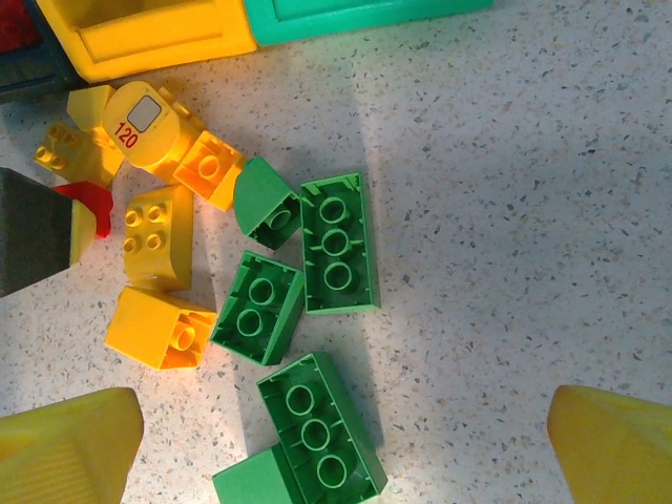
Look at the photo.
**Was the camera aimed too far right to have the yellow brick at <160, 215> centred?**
yes

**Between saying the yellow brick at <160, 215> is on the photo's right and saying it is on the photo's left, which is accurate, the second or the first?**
the second

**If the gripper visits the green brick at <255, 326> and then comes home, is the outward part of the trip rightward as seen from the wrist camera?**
no

